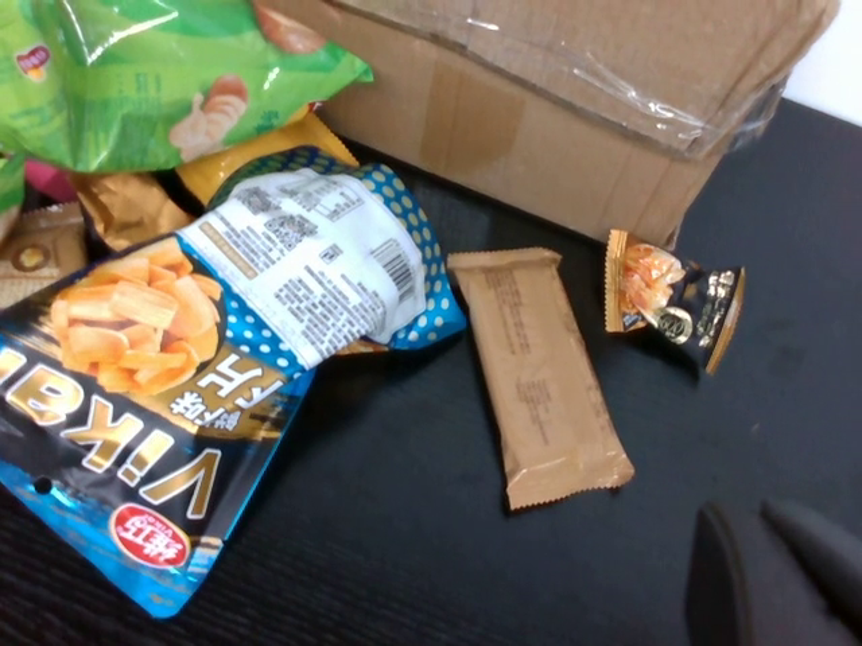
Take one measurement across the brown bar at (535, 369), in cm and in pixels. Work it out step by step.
True size: about 5.6 cm
Edges: (486, 382), (588, 357)
Size in pixels = sqrt((588 - 486)^2 + (382 - 357)^2) = 105 px
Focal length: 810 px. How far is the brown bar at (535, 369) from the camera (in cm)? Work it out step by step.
Distance from the camera = focal length * true size / size in pixels = 810 * 5.6 / 105 = 43.2 cm
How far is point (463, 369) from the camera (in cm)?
42.7
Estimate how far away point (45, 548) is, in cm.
35.6
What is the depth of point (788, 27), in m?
0.32
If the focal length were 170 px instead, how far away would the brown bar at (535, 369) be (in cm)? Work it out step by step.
Distance from the camera = focal length * true size / size in pixels = 170 * 5.6 / 105 = 9.1 cm
